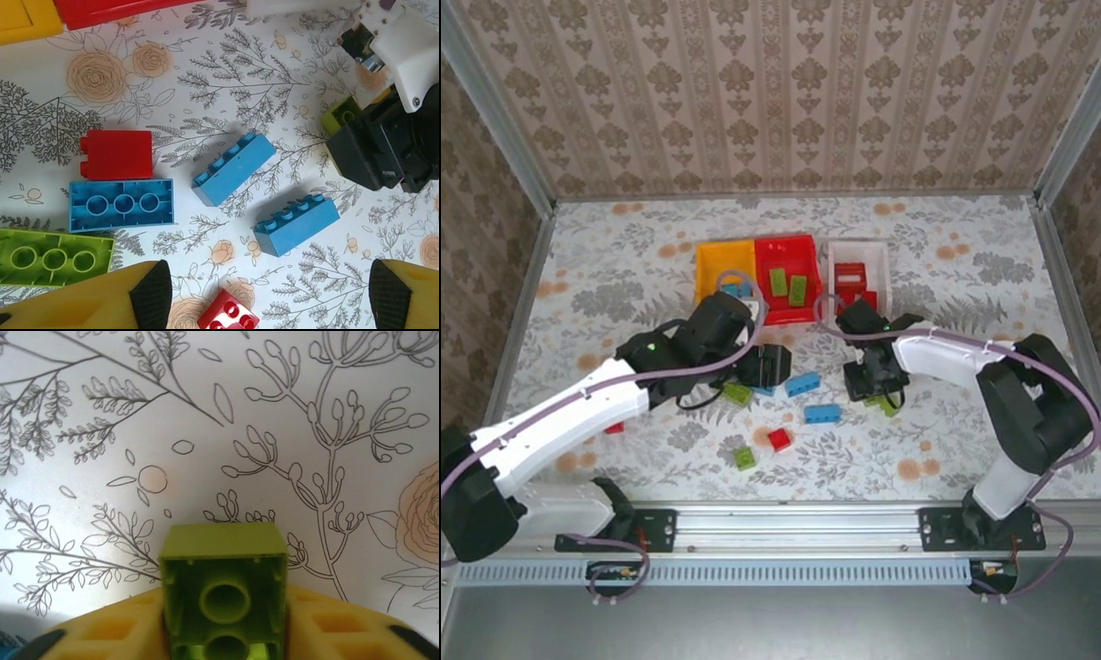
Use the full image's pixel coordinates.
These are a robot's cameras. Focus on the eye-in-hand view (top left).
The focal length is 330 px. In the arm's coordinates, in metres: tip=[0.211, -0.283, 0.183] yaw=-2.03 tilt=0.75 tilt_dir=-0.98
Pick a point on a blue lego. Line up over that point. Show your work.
Blue lego: at (297, 224)
Where the gripper would land: (175, 239)
Error right in the image ~ 0.086 m
Error up in the image ~ 0.009 m
Image right, in the arm's axes = (cos(yaw), sin(yaw)) = (cos(-2.03), sin(-2.03)) = (-0.443, -0.896)
Image up, in the arm's axes = (-sin(yaw), cos(yaw)) = (0.896, -0.443)
Move = error right * image right + error up * image up = 0.086 * (-0.443, -0.896) + 0.009 * (0.896, -0.443) = (-0.030, -0.081) m
New position = tip + move = (0.211, -0.283) + (-0.030, -0.081) = (0.181, -0.364) m
Distance to move = sqrt((-0.030)**2 + (-0.081)**2) = 0.086 m
Lined up to begin with (within 0.02 m)? 0.086 >= 0.02, so no
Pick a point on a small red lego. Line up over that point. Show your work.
Small red lego: at (229, 319)
Where the gripper would land: (175, 239)
Error right in the image ~ 0.036 m
Error up in the image ~ -0.058 m
Image right, in the arm's axes = (cos(yaw), sin(yaw)) = (cos(-2.03), sin(-2.03)) = (-0.443, -0.896)
Image up, in the arm's axes = (-sin(yaw), cos(yaw)) = (0.896, -0.443)
Move = error right * image right + error up * image up = 0.036 * (-0.443, -0.896) + (-0.058) * (0.896, -0.443) = (-0.068, -0.007) m
New position = tip + move = (0.211, -0.283) + (-0.068, -0.007) = (0.143, -0.290) m
Distance to move = sqrt((-0.068)**2 + (-0.007)**2) = 0.068 m
Lined up to begin with (within 0.02 m)? 0.068 >= 0.02, so no
